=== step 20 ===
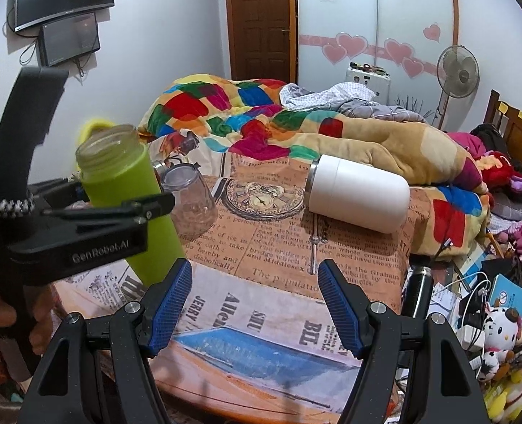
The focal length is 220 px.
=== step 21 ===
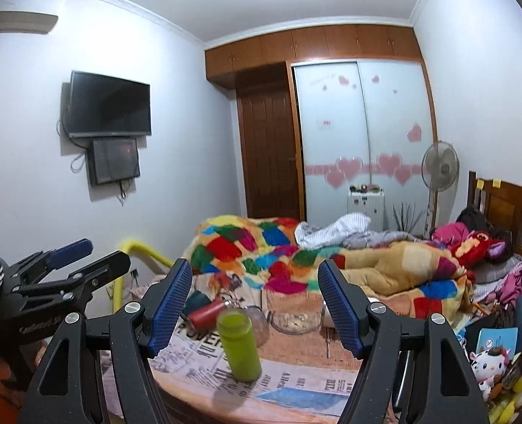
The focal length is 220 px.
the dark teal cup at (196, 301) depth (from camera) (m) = 0.569
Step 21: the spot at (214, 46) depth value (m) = 2.171
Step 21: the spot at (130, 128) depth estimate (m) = 1.298
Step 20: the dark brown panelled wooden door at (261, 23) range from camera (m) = 1.929
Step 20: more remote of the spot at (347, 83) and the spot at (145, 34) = spot at (145, 34)
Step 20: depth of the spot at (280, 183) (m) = 0.509
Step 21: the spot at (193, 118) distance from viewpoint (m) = 2.181
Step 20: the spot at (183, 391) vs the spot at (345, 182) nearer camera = spot at (183, 391)
